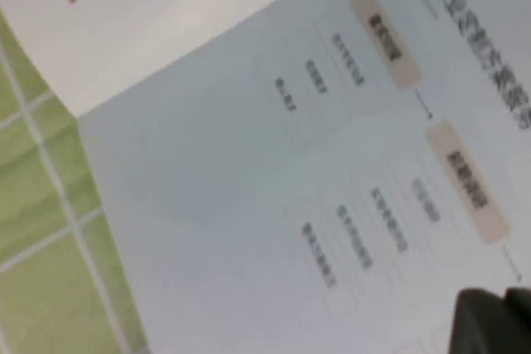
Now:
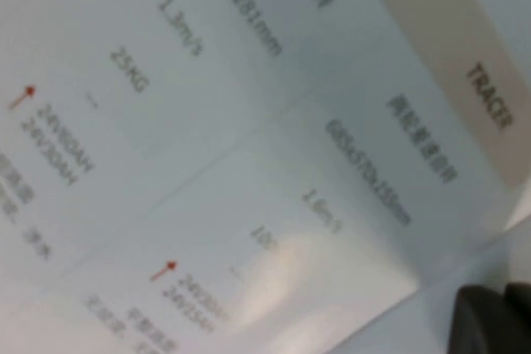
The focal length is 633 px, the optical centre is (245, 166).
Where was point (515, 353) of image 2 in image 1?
on the gripper
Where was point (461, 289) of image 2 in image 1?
on the gripper
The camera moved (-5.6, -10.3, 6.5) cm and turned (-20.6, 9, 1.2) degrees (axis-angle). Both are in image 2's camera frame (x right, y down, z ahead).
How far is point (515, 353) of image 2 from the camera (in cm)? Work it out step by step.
Match in image 1: it moves with the camera, so can't triangulate
Depth ≈ 9.2 cm
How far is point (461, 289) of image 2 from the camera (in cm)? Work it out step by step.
Match in image 1: it moves with the camera, so can't triangulate
Depth ≈ 11.5 cm
